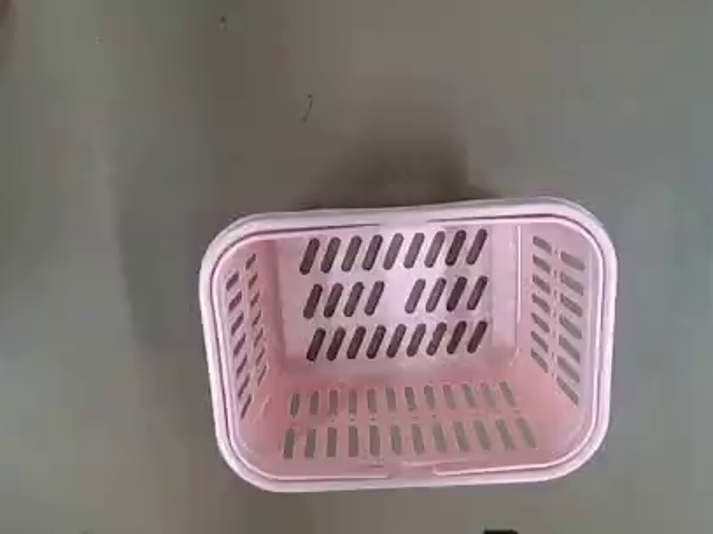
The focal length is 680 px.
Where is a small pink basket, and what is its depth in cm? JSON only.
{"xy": [395, 347], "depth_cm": 61.6}
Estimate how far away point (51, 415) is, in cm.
64.7
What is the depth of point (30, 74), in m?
0.562
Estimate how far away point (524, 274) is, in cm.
58.3
